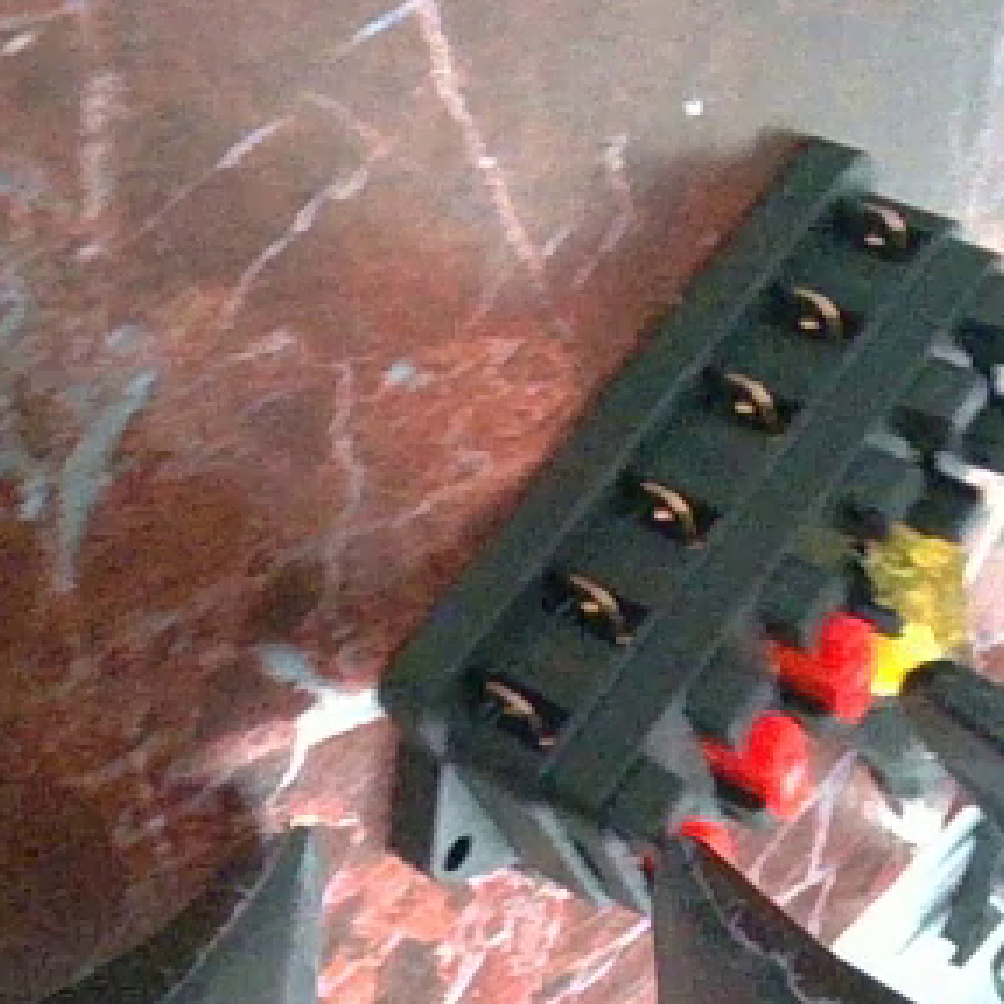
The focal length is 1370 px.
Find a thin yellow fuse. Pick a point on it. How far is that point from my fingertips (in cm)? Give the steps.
Where the fingertips would meet: pixel (433, 844), depth ≈ 15.0 cm
Thin yellow fuse: pixel (918, 568), depth ≈ 16.5 cm
Ahead = object depth − fingertip depth = 16.5 − 15.0 = 1.5 cm
Right of the fingertips ≈ 5.8 cm
Down from the fingertips ≈ -3.1 cm
Total distance = √(ahead² + right² + down²) = √(1.5² + 5.8² + (-3.1)²) = 6.7 cm
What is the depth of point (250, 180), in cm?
10.9
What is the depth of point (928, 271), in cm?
16.7
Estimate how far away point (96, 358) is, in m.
0.105
